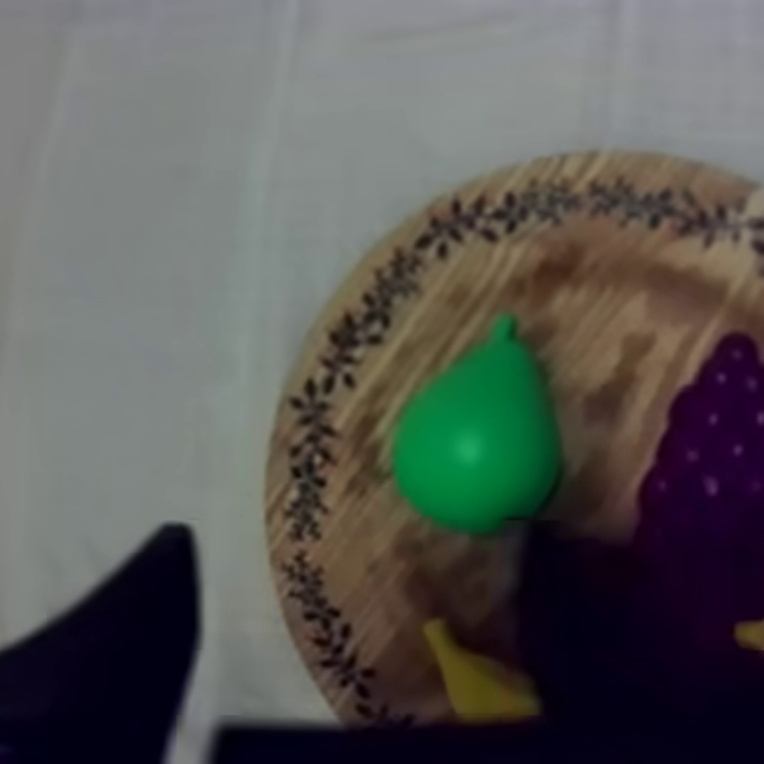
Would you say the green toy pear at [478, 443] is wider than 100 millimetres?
no
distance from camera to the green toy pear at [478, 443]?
303 millimetres
